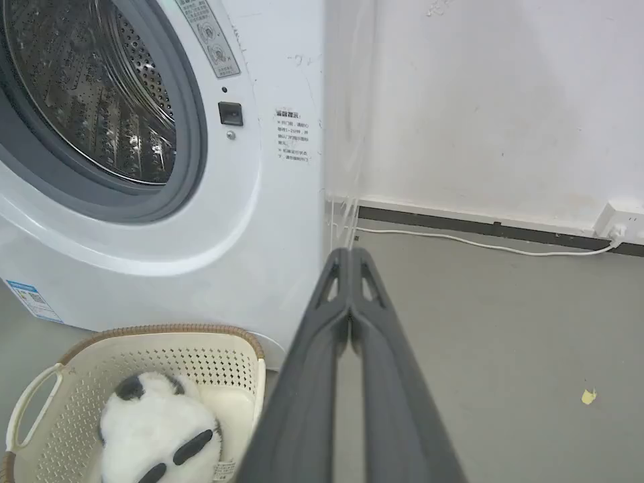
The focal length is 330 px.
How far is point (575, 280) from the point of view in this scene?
2.625 feet

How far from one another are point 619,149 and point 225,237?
908 mm

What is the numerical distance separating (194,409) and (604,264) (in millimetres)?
1044

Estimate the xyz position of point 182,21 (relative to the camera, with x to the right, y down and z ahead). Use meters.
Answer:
(-0.122, -0.193, 0.285)

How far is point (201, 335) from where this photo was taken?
53.0cm

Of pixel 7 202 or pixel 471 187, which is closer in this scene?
pixel 7 202

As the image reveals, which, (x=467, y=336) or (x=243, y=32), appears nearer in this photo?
(x=243, y=32)

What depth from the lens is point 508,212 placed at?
868 millimetres

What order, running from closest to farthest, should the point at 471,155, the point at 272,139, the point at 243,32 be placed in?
the point at 243,32 < the point at 272,139 < the point at 471,155

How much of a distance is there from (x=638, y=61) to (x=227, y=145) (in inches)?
33.29

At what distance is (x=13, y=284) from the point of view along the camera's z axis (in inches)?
24.30

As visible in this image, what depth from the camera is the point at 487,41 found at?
0.649 m

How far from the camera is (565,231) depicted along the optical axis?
33.49 inches

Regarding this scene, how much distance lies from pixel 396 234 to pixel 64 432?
0.804m

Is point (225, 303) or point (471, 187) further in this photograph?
point (471, 187)

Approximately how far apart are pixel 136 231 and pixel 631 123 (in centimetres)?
102.2

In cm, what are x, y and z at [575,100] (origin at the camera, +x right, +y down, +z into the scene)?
(56.5, -31.4, 67.8)

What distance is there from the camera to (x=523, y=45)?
2.098 ft

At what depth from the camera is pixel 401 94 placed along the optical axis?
750 millimetres

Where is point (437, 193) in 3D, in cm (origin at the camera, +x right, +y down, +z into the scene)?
(31.5, -13.4, 87.9)

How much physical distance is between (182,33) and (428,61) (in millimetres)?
582

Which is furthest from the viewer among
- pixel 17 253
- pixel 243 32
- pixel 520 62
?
pixel 520 62

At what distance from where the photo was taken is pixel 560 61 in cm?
64.1
